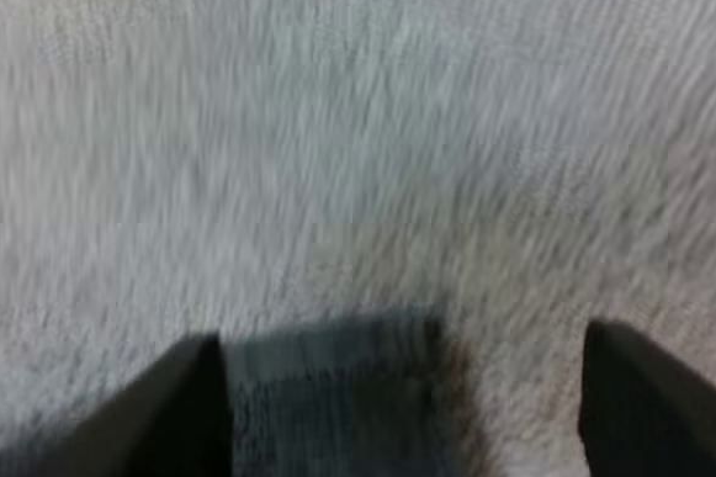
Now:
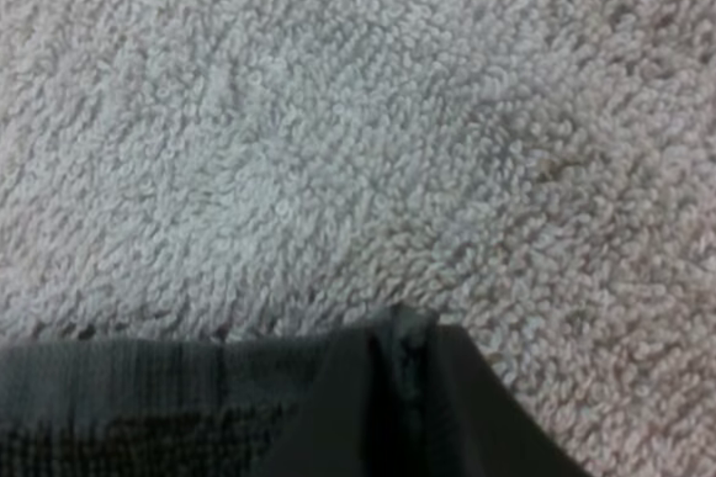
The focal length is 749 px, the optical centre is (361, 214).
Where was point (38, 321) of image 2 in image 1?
[103, 348]
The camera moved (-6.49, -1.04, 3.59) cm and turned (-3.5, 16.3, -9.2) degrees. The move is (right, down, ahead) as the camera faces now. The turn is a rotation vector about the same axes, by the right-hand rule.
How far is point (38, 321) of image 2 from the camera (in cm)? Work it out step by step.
In image 1: (103, 348)
Lens distortion: small
Without the rotation = (103, 348) rotated by (3.5, -16.3, 9.2) degrees = (-184, 251)
Disparity in x = -184 - 38 = -222 px
Pixels from centre = -184 - 361 = -545 px
Depth = (focal length * move right - pixels from centre * move ahead) / disparity = (749 * (-6.49) - (-545) * 3.59) / (-222) = (-4861.01 - (-1956.55)) / (-222) = -2904.46 / (-222) = 13.1 cm
